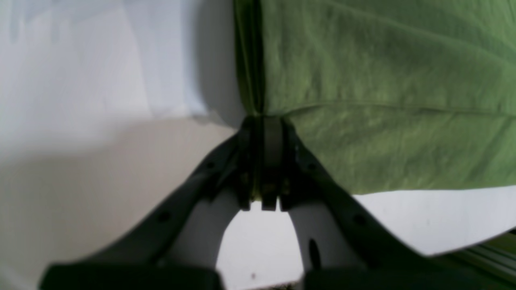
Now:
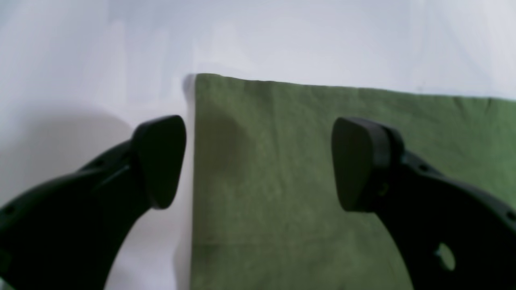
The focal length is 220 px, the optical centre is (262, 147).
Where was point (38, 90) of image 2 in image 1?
out of view
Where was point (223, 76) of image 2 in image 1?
out of view
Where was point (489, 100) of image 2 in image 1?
out of view
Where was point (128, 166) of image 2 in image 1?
on the gripper
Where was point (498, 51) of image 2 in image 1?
out of view
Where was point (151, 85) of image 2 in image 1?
out of view
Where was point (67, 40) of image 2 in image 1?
out of view
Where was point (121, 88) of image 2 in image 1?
out of view
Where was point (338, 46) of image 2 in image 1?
out of view
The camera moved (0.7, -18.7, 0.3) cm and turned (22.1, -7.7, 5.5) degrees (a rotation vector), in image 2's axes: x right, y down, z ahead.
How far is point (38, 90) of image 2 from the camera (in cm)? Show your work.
Same point in image 1: out of view, so can't triangulate
Depth by eye: about 14.7 cm
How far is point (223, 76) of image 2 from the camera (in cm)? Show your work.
Same point in image 1: out of view, so can't triangulate
Depth by eye: about 16.4 cm
